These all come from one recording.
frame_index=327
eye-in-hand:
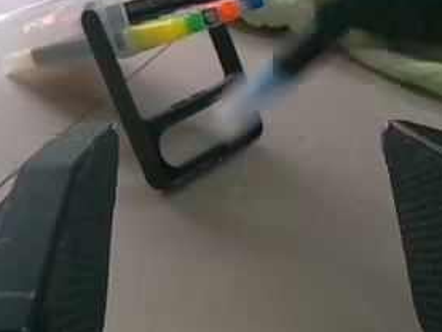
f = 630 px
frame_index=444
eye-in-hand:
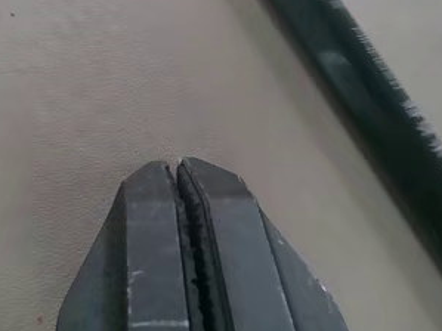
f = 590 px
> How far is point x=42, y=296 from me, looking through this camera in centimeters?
Approx. 9.3 centimetres
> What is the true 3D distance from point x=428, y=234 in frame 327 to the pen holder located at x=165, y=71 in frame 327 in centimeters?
Approx. 32.8 centimetres
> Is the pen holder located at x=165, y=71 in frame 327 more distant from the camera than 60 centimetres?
No
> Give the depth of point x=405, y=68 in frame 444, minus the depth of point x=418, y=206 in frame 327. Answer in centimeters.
2.6 centimetres
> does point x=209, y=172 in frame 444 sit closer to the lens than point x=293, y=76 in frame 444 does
Yes
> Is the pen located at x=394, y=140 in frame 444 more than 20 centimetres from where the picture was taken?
No
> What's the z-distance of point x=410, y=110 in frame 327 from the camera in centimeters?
Approx. 40.8 centimetres
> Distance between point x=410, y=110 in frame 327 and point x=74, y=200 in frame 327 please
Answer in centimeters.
Approx. 36.4 centimetres
